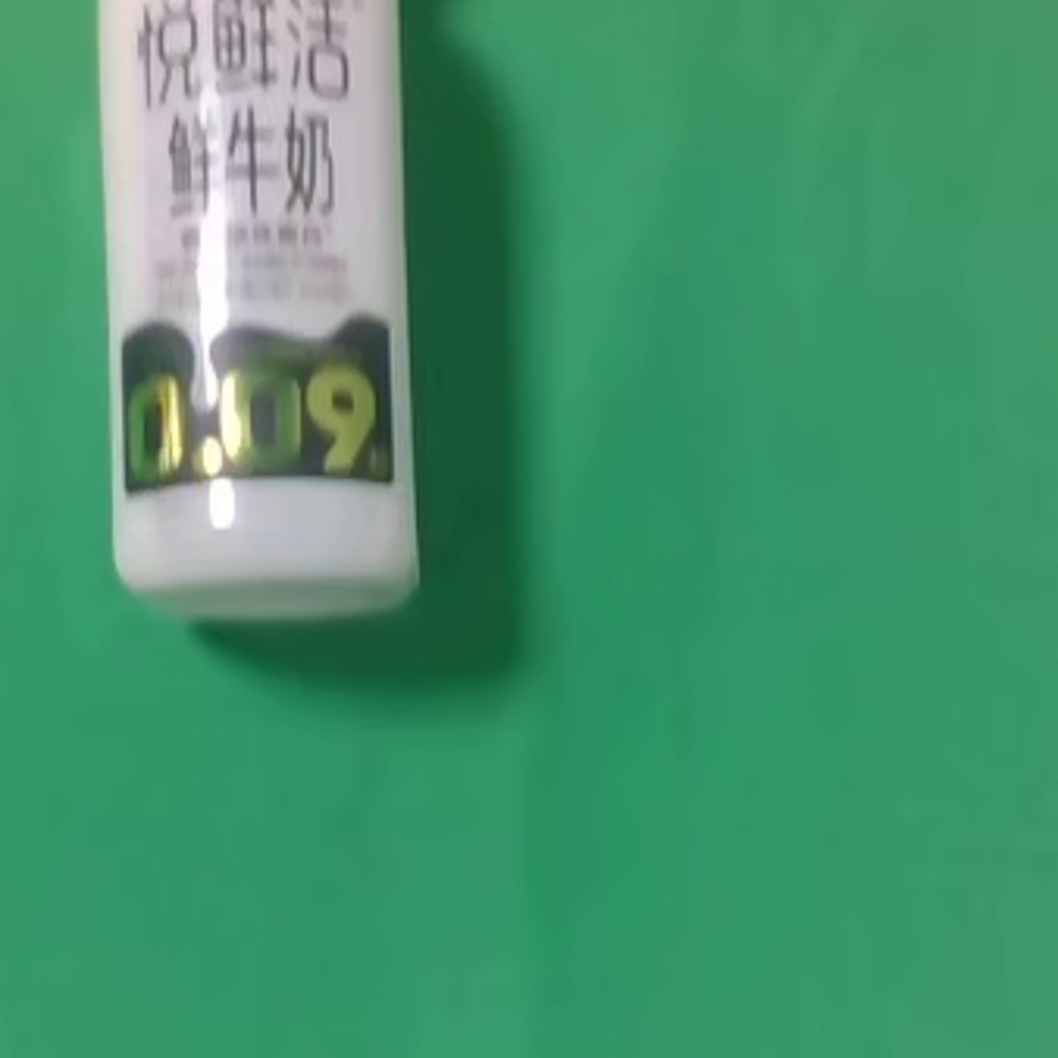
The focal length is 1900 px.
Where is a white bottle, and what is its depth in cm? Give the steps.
Location: (251, 57)
Opposite edges: (109, 286), (406, 275)
Size in the image = √((406 − 109)² + (286 − 275)²) = 297 px
Physical size ≈ 5.0 cm
Depth = focal length × physical size ÷ size in the image = 1900 × 5.0 ÷ 297 = 32.0 cm
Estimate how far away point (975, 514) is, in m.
0.369
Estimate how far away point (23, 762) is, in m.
0.353
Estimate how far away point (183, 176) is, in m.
0.312
